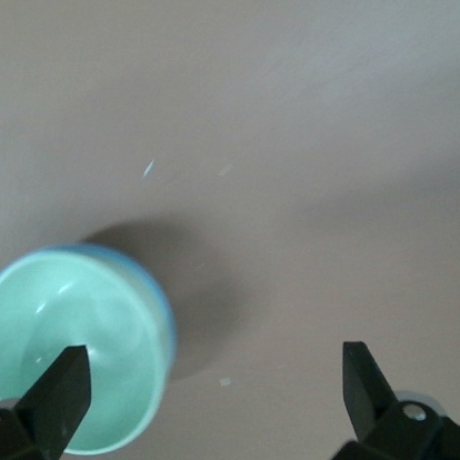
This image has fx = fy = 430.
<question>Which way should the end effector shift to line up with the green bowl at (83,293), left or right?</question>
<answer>left</answer>
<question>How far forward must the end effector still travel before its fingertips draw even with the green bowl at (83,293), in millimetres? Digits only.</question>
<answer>130</answer>
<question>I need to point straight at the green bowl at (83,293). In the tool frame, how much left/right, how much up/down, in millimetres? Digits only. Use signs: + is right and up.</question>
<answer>[-99, -23]</answer>
